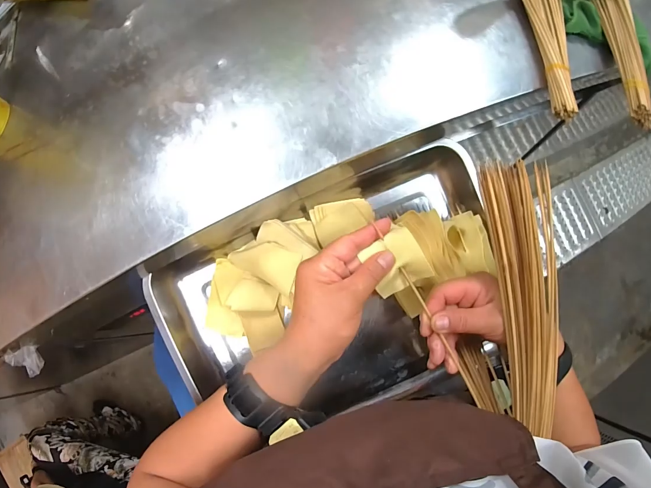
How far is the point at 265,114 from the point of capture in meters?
0.33

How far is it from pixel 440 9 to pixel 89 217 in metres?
0.46

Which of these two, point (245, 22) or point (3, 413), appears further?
point (3, 413)

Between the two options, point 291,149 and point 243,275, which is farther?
point 243,275

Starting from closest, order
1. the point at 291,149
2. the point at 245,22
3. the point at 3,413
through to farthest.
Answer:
the point at 291,149
the point at 245,22
the point at 3,413

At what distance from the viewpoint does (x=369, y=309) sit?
1.370 feet

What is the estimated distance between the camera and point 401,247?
0.30 meters

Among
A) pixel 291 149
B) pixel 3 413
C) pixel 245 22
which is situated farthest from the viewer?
pixel 3 413

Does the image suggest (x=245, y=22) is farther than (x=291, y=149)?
Yes

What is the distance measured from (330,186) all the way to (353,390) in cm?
24.4

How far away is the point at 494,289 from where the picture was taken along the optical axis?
0.29 meters

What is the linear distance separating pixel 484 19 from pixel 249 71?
275 mm

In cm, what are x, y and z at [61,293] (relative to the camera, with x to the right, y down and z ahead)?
(-29.4, 5.0, 32.1)

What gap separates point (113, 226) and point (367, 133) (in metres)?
0.27

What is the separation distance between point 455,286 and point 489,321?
44mm

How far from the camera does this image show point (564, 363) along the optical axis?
29.3 cm

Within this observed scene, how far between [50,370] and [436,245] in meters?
1.38

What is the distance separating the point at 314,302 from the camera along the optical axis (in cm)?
28.0

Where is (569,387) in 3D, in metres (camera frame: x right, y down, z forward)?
(0.254, 0.144, 0.290)

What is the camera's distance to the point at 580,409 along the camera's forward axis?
11.09 inches

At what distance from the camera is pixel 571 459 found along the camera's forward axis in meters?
0.17

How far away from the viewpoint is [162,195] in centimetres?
32.5

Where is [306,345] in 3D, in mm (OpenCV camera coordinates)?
(-15, 79, 275)
